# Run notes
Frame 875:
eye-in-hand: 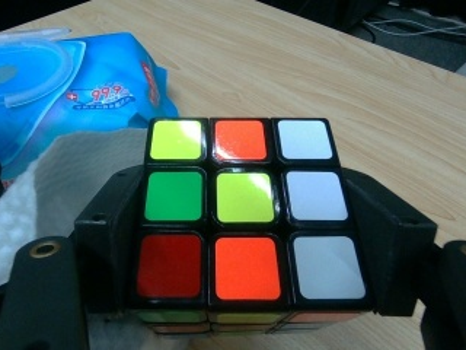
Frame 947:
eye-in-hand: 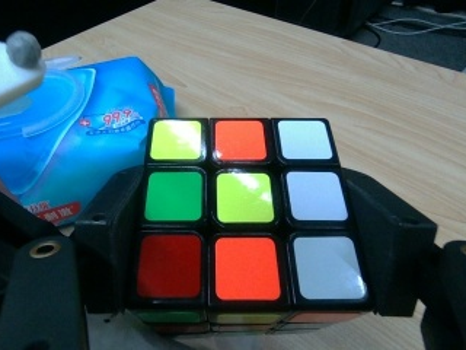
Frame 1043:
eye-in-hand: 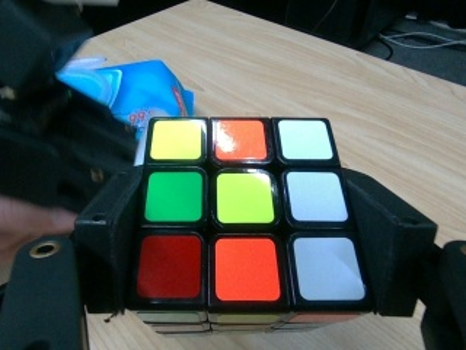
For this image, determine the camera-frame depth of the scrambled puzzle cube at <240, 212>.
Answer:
Roughly 79 mm from the viewpoint.
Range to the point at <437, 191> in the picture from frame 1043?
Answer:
About 261 mm from the camera.
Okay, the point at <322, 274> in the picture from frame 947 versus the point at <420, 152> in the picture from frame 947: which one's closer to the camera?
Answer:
The nearer one is the point at <322, 274> in the picture from frame 947.
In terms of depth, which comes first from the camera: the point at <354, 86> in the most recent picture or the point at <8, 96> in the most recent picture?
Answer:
Going with the point at <8, 96> in the most recent picture.
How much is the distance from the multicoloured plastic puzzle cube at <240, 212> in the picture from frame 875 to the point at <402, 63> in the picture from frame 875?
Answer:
Estimated: 363 mm.
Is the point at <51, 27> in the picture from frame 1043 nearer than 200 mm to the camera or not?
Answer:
Yes.
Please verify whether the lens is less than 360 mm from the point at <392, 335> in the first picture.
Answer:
Yes.
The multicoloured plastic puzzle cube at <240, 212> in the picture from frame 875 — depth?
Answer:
I'd say 75 mm.
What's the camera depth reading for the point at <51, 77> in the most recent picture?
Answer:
138 mm from the camera.
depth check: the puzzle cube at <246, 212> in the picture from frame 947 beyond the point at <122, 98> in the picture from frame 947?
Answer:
No.
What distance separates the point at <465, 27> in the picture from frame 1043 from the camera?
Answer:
Approximately 1769 mm.
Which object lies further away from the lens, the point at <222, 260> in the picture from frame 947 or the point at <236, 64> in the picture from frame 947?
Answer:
The point at <236, 64> in the picture from frame 947, by depth.
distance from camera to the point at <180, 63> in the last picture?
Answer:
About 405 mm.
